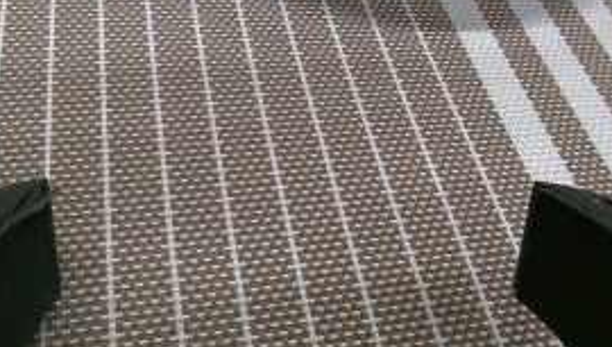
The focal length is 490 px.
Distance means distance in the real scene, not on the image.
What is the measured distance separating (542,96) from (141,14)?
112 millimetres

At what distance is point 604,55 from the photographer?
0.518 feet

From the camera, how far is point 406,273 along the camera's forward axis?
4.27 inches

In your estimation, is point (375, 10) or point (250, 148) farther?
point (375, 10)

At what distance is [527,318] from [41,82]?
0.401ft

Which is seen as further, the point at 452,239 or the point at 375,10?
the point at 375,10

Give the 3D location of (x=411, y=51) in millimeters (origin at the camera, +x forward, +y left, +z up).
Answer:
(143, -29, 34)

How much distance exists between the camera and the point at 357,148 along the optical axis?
0.122 meters

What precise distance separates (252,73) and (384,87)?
3.5 centimetres

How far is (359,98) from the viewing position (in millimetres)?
130

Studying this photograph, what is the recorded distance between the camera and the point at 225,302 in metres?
0.097

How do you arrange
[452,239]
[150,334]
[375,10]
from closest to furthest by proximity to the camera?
1. [150,334]
2. [452,239]
3. [375,10]

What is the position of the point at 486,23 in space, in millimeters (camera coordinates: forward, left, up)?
(155, -53, 45)

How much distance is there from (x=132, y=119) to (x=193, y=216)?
0.097 feet

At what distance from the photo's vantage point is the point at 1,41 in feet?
0.382

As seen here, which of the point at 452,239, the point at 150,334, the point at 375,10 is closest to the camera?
the point at 150,334

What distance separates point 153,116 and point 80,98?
0.018m

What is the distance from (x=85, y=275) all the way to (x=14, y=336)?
0.087ft

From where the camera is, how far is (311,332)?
0.321ft

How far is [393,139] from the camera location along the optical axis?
0.126 m

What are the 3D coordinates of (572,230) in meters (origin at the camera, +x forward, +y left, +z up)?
(0.082, -0.041, -0.009)

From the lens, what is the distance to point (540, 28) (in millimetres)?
159
